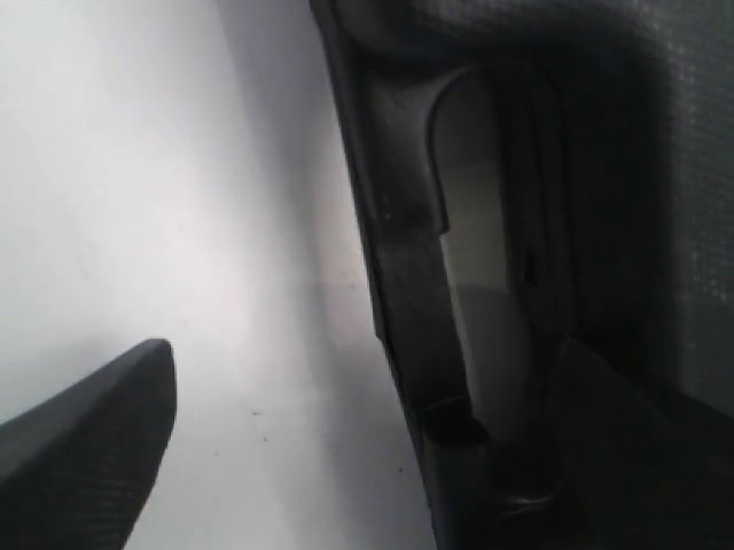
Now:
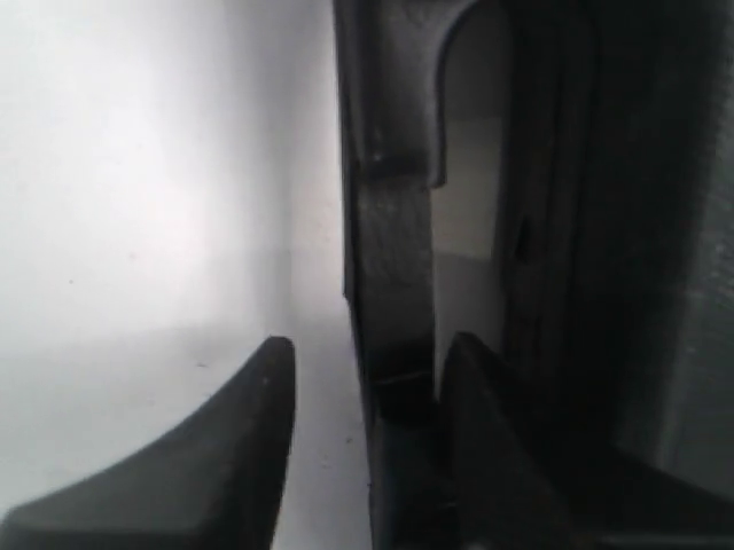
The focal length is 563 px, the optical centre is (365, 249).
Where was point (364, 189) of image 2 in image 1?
[380, 243]
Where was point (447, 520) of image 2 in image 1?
[496, 529]
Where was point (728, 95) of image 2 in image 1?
[675, 127]
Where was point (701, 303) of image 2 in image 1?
[689, 304]
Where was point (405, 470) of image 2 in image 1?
[450, 486]
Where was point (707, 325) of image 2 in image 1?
[699, 323]
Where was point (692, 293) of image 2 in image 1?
[679, 297]
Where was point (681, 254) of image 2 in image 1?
[663, 264]
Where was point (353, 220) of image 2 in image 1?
[374, 270]
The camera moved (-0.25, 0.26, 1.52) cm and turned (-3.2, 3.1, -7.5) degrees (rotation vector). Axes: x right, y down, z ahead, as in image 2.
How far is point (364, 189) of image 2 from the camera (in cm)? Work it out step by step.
In image 1: (380, 243)
Lens distortion: small
With the camera's turn undone = (380, 243) rotated by (3.2, -3.1, 7.5) degrees = (352, 212)
Parallax in y = 212 - 189 = 23 px
Pixels from centre = 212 - 249 = -37 px
Depth = (focal length · move down - pixels from centre · move ahead) / parallax = (563 · 0.26 - (-37) · 1.52) / 23 = (146.38 - (-56.24)) / 23 = 202.62 / 23 = 8.8 cm
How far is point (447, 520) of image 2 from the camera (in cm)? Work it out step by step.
In image 1: (496, 529)
Lens distortion: small
With the camera's turn undone = (496, 529) rotated by (3.2, -3.1, 7.5) degrees = (427, 501)
Parallax in x = 427 - 447 = -20 px
Pixels from centre = 427 - 365 = 62 px
Depth = (focal length · move right - pixels from centre · move ahead) / parallax = (563 · (-0.25) - 62 · 1.52) / (-20) = (-140.75 - 94.24) / (-20) = -234.99 / (-20) = 11.7 cm
